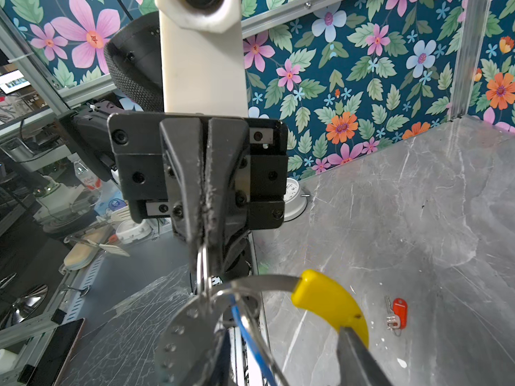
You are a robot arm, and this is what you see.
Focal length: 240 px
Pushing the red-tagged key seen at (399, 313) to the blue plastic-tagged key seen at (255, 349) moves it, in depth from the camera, closer
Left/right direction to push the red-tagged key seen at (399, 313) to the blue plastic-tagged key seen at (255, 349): left.
